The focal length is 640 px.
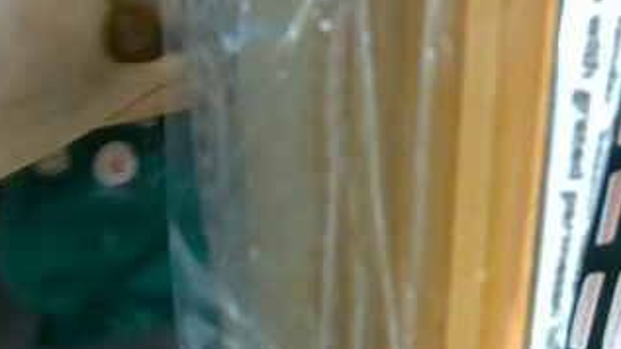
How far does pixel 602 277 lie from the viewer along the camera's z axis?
200 millimetres

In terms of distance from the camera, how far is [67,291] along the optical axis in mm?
223

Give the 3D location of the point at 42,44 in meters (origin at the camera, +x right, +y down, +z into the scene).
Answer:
(-0.078, -0.038, 0.189)

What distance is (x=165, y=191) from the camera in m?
0.212

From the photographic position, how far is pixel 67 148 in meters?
0.213

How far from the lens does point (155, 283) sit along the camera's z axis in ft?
0.731

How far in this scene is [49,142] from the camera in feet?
0.663

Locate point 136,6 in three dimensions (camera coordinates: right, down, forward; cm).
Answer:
(-5.0, -4.8, 18.6)

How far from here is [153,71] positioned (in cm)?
19.4

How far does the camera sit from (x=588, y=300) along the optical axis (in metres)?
0.204

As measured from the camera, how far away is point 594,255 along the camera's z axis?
211 mm

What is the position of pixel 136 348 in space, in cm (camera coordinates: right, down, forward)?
(-7.3, 7.2, 26.5)
